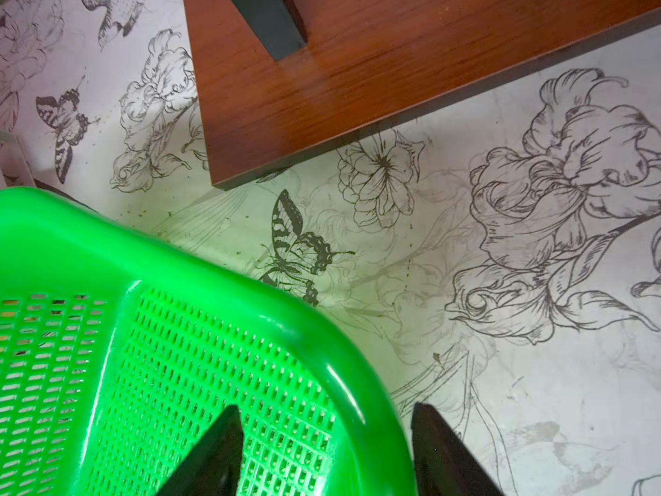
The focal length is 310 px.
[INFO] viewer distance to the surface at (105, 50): 287 millimeters
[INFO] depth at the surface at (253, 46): 219 millimeters
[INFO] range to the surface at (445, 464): 73 millimeters
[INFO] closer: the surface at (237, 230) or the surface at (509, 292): The surface at (509, 292)
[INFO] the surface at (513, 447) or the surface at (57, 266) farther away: The surface at (57, 266)
